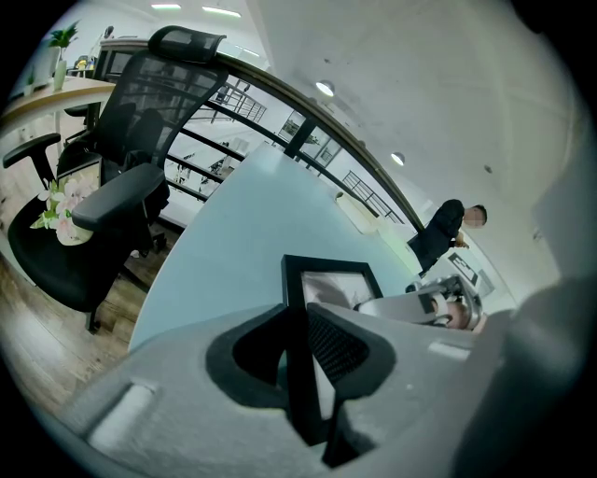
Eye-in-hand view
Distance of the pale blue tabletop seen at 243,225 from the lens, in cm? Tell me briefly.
About 14.8cm from the camera.
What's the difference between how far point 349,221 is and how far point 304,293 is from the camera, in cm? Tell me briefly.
Point 349,221 sits 28.7cm further back.
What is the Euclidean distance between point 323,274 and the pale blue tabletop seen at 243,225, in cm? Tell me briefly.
My estimate is 10.0cm.
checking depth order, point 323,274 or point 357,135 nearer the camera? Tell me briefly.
Point 323,274, I think.
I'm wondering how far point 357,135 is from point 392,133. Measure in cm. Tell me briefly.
approx 145.2cm
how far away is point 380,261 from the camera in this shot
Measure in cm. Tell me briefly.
Estimated at 35.1cm.
